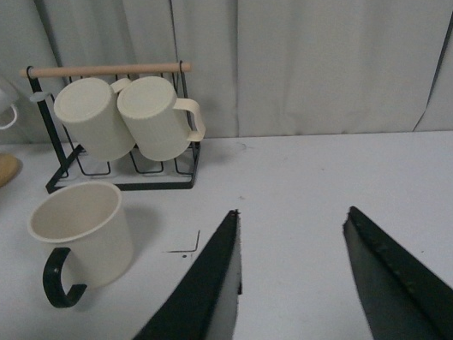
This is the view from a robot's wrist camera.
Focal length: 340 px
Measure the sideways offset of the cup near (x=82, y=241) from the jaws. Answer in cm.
17.0 cm left, approximately.
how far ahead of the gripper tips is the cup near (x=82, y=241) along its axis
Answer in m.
0.158 m.
